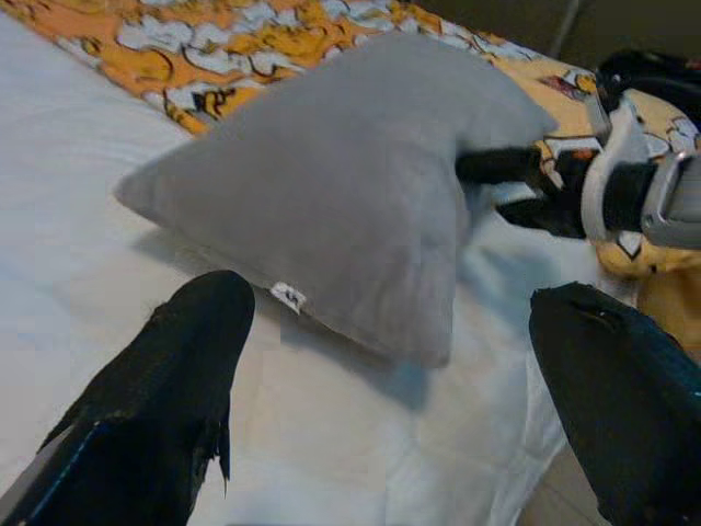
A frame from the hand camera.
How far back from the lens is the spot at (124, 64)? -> 63 centimetres.
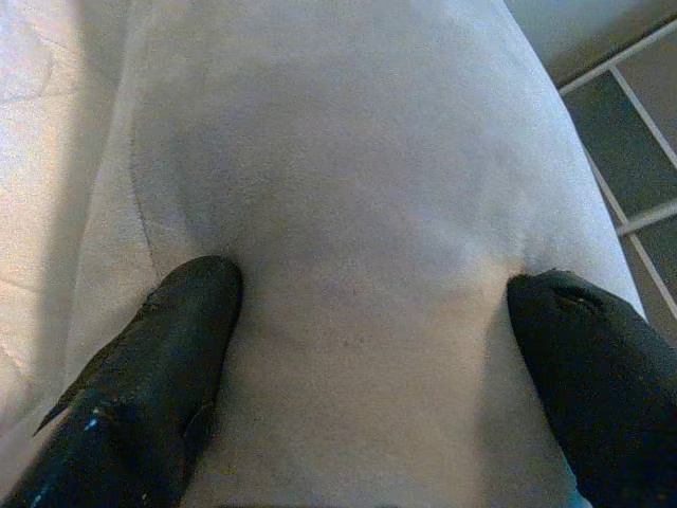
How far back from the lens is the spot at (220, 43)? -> 11 centimetres.
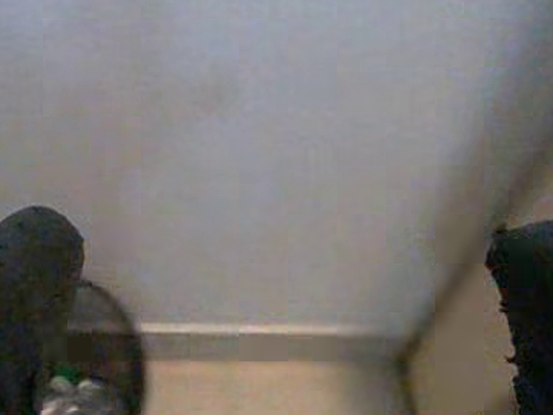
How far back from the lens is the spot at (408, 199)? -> 60 centimetres.
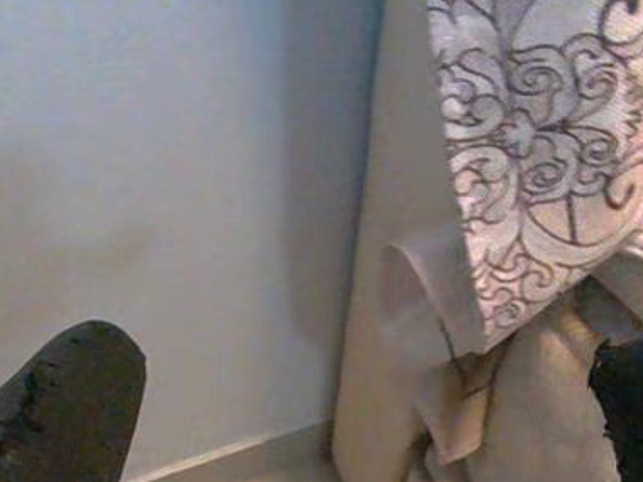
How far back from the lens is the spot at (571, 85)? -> 29 centimetres.
